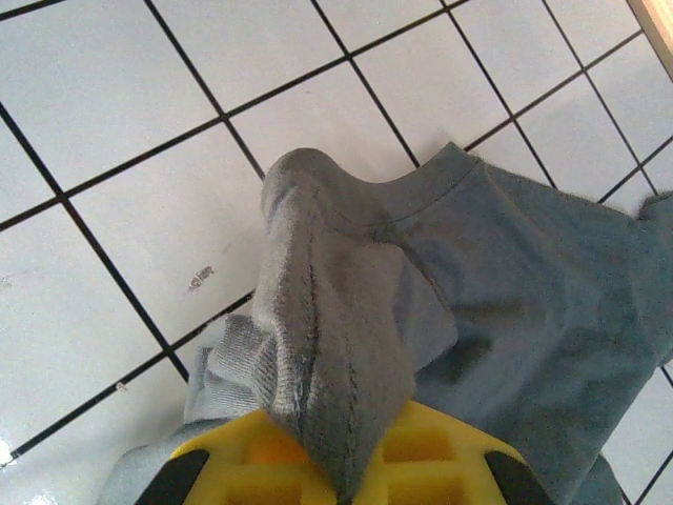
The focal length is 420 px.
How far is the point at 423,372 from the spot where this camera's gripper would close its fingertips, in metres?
0.178

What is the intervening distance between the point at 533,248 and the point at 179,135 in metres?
0.252

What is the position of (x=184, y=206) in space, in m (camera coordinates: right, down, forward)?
(-0.087, -0.028, 0.240)

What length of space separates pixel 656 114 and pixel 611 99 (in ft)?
0.185

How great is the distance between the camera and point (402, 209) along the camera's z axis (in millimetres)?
269

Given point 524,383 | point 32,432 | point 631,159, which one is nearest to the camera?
point 32,432

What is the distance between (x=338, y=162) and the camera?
0.899ft

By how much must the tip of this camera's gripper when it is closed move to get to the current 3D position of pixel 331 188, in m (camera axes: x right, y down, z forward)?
(-0.003, -0.073, 0.151)

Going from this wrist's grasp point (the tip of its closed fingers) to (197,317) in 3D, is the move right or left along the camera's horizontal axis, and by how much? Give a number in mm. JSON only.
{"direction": "left", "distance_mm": 79}

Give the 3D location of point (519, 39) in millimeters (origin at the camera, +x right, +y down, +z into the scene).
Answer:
(154, -179, 342)

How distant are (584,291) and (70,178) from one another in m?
0.359

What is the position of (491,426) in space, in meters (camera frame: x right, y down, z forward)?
(0.105, 0.115, 0.276)

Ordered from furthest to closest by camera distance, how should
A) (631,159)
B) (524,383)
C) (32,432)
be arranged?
(631,159), (524,383), (32,432)

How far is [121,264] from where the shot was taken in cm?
22.5

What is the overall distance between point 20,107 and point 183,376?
0.168m

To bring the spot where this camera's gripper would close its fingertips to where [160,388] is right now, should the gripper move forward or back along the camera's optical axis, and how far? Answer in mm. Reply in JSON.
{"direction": "forward", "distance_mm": 129}

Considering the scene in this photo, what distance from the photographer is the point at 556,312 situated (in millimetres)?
308

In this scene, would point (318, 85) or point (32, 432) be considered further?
point (318, 85)

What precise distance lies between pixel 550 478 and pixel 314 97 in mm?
294

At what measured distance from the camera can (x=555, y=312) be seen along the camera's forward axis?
0.308 metres

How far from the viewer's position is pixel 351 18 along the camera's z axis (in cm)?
29.3

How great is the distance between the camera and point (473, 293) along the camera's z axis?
0.282m

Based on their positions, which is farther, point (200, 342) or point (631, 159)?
point (631, 159)

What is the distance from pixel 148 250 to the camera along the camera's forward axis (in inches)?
9.08

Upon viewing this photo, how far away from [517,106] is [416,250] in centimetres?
16.2

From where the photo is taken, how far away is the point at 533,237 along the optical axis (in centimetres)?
30.0
